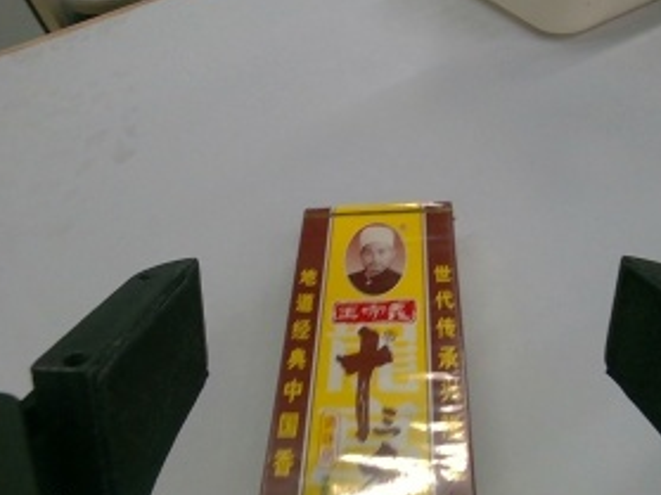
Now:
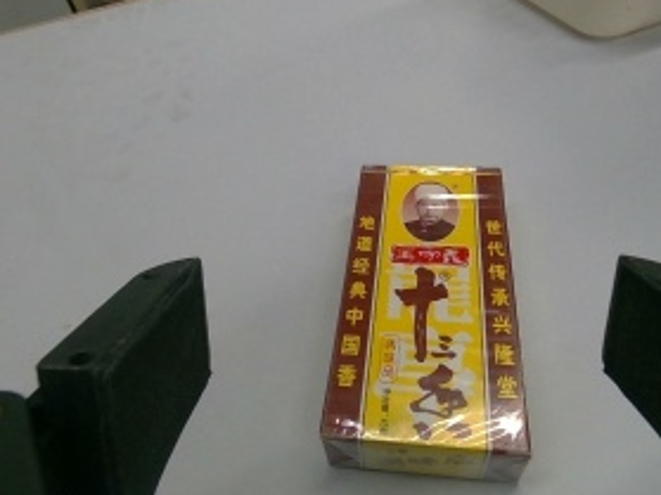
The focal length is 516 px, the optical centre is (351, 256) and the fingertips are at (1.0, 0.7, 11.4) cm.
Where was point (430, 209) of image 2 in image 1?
[375, 257]
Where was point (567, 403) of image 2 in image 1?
[527, 465]
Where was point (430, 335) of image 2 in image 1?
[372, 408]
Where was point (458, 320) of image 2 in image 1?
[403, 389]
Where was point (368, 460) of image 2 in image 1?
out of view
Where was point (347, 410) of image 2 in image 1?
out of view
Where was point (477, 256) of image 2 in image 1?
[424, 310]
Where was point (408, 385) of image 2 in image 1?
[349, 471]
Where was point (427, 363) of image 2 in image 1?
[369, 442]
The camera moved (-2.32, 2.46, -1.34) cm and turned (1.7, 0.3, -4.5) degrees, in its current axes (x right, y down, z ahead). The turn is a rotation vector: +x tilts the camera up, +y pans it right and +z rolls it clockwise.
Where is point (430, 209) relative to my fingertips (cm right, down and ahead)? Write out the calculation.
Same point in image 1: (375, 257)
Lens distortion: small
Corrected for the turn = (375, 257) rotated by (-1.7, -0.3, 4.5) degrees = (372, 274)
Shift in y = 274 - 209 = 65 px
Pixels from centre = 274 - 256 = 18 px
Depth = (focal length * move down - pixels from centre * move ahead) / shift = (516 * 2.46 - 18 * (-1.34)) / 65 = (1269.36 - (-24.12)) / 65 = 1293.48 / 65 = 19.9 cm
Right of the camera = (x - centre x) * depth / focal length = (430 - 351) * 19.9 / 516 = 3.0 cm
Down from the camera = (y - centre y) * depth / focal length = (209 - 256) * 19.9 / 516 = -1.8 cm
From the fingertips = (right, down, depth) - fingertips = (3.0, -1.8, 19.9) - (1.0, 0.7, 11.4) = (2.0, -2.5, 8.5) cm
If I closed now, would that point be between the fingertips? no
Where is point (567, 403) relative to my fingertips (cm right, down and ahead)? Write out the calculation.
Same point in image 1: (527, 465)
Lens distortion: small
Corrected for the turn = (527, 465) rotated by (-1.7, -0.3, 4.5) degrees = (509, 496)
Shift in y = 496 - 403 = 93 px
Pixels from centre = 496 - 256 = 240 px
Depth = (focal length * move down - pixels from centre * move ahead) / shift = (516 * 2.46 - 240 * (-1.34)) / 93 = (1269.36 - (-321.6)) / 93 = 1590.96 / 93 = 17.1 cm
Right of the camera = (x - centre x) * depth / focal length = (567 - 351) * 17.1 / 516 = 7.2 cm
Down from the camera = (y - centre y) * depth / focal length = (403 - 256) * 17.1 / 516 = 4.9 cm
From the fingertips = (right, down, depth) - fingertips = (7.2, 4.9, 17.1) - (1.0, 0.7, 11.4) = (6.2, 4.2, 5.7) cm
If I closed now, would that point be between the fingertips? no
